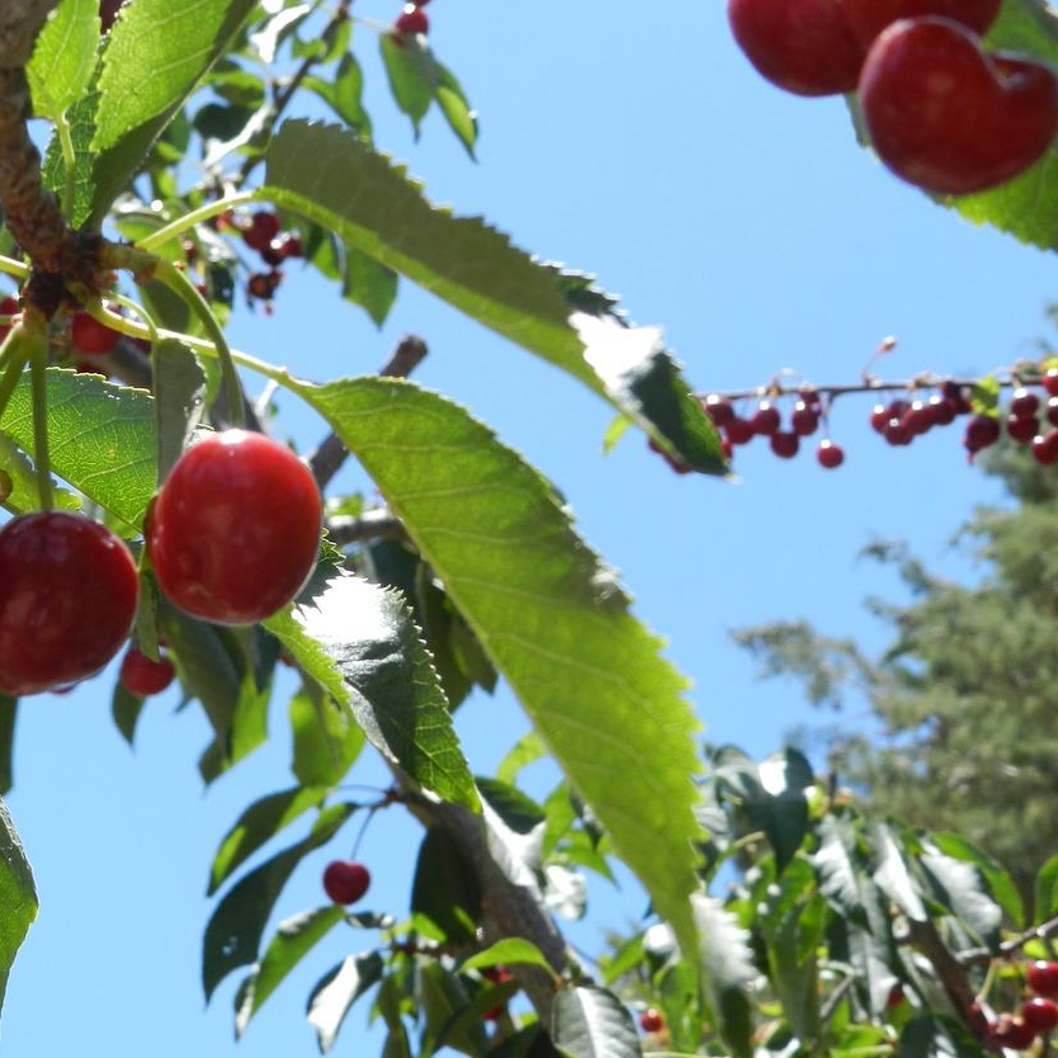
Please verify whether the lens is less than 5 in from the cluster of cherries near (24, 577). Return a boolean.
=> false
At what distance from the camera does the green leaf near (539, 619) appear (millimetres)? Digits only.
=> 207
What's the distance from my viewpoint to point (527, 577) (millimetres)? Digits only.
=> 207
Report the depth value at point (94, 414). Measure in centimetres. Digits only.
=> 28.1
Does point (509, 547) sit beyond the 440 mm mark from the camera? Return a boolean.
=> false
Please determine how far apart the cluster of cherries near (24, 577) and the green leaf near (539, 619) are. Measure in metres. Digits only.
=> 0.050
